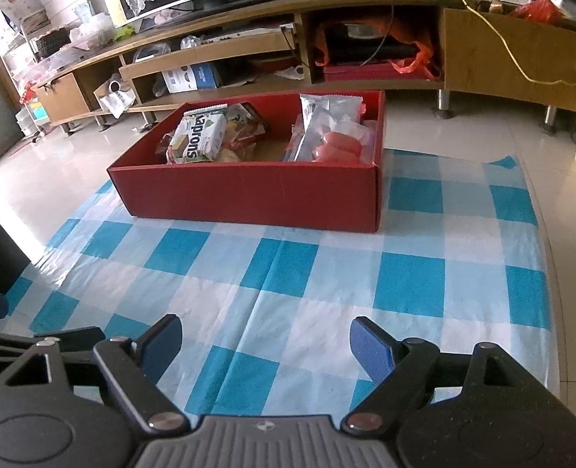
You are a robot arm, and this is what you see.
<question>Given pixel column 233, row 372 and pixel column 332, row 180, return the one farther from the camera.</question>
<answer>Pixel column 332, row 180</answer>
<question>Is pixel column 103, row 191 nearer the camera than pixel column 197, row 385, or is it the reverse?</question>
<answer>Pixel column 197, row 385</answer>
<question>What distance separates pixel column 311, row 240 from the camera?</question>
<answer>About 0.300 meters</answer>
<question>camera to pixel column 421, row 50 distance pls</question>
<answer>About 0.785 meters</answer>
